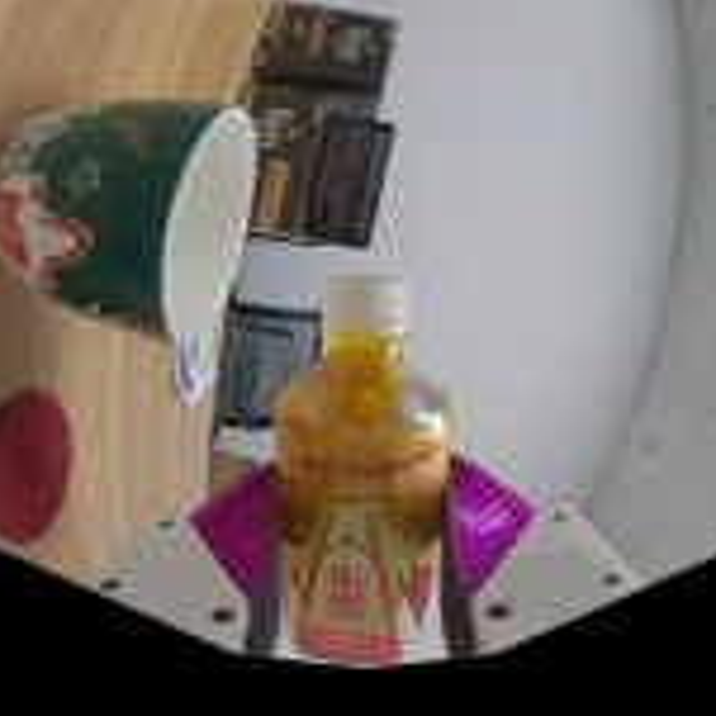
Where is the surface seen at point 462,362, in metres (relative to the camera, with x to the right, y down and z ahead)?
(0.468, 0.029, 1.832)

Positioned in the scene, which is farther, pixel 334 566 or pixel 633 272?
pixel 633 272

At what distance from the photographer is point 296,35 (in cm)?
34.7

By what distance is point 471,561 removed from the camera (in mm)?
87

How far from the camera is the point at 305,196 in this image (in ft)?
1.245

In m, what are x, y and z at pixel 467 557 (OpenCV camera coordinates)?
(0.025, 0.049, 0.089)

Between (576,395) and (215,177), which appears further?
(576,395)

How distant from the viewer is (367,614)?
0.124m

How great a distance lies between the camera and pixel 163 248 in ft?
0.326

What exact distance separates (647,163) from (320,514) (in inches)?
92.20

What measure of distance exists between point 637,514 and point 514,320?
137.4cm

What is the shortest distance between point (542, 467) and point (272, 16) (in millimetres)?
2289

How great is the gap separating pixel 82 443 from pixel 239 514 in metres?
0.193

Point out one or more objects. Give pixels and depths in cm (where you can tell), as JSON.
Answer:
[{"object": "flat dark red round disc", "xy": [26, 471]}, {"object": "white cap", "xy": [367, 301], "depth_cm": 11.0}]

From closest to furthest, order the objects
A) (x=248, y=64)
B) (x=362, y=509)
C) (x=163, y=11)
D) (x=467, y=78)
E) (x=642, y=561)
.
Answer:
1. (x=362, y=509)
2. (x=163, y=11)
3. (x=248, y=64)
4. (x=467, y=78)
5. (x=642, y=561)

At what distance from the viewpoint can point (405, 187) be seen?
157.4 cm

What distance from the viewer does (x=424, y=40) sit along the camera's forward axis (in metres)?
1.361

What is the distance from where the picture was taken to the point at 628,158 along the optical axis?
1570mm
